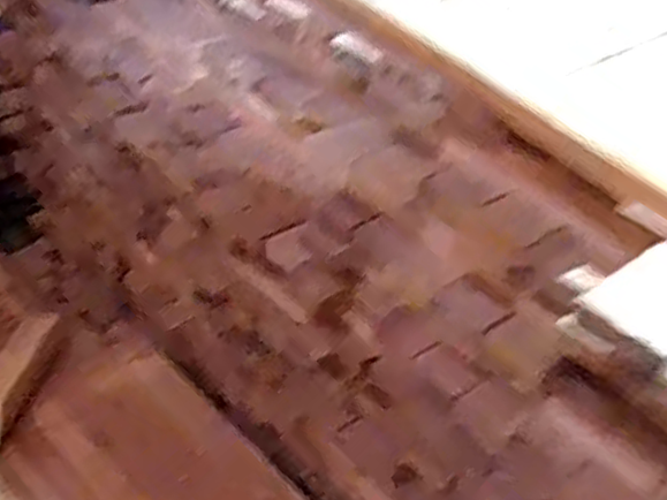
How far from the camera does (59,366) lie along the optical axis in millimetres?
896

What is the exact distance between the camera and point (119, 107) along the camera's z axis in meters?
0.875

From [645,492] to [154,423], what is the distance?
0.516 meters

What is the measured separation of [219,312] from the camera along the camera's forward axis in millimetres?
862

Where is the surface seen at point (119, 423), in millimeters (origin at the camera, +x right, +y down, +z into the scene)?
(-238, 193, 851)

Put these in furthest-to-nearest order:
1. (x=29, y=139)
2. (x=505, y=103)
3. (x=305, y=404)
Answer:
(x=29, y=139) → (x=305, y=404) → (x=505, y=103)

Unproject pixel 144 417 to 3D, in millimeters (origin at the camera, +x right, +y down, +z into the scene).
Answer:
(-210, 187, 855)

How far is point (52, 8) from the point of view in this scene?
953 mm

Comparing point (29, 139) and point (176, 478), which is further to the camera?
point (29, 139)

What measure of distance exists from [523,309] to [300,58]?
0.771 feet

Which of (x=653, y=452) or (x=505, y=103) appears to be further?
(x=653, y=452)

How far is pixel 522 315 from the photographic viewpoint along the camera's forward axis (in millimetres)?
514

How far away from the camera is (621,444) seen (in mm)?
515

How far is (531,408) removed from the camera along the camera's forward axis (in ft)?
1.785

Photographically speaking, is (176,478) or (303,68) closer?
(303,68)

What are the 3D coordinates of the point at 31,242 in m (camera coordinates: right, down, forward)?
(-0.548, -0.012, 1.360)

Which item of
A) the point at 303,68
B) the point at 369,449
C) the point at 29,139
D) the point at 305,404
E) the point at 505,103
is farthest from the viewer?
the point at 29,139

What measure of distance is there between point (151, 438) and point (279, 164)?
0.373 m

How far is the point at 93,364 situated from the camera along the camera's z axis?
90.4cm

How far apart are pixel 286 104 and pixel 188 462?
0.406 meters

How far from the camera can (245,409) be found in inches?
34.82

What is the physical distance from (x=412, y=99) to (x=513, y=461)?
25.0 centimetres

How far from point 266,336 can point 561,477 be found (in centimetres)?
36.2
